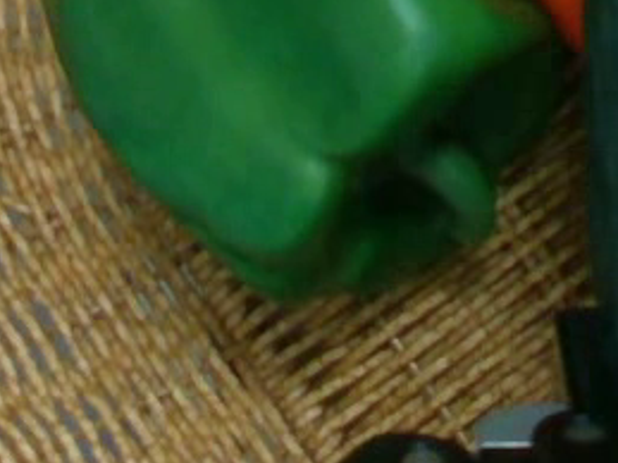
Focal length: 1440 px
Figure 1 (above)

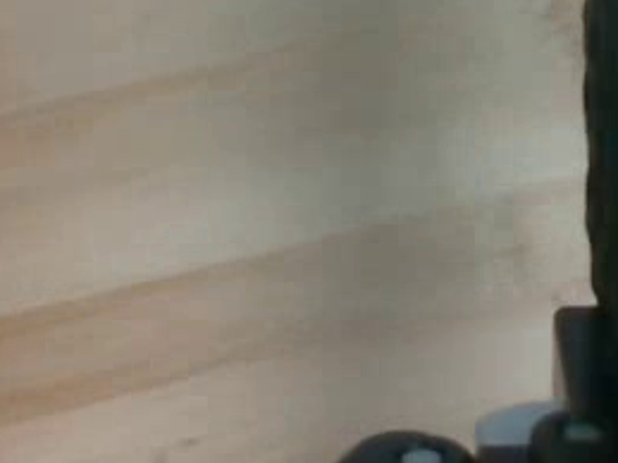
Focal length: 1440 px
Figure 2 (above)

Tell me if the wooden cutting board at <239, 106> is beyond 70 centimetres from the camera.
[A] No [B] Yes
[A]
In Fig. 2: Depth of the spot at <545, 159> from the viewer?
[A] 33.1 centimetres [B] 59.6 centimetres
[A]
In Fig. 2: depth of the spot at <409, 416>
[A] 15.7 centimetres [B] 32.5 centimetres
[B]
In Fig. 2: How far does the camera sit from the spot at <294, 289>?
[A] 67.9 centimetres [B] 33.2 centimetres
[B]
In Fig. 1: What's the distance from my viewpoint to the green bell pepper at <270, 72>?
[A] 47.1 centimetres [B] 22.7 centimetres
[B]
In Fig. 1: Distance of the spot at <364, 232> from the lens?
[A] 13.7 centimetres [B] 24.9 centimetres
[B]
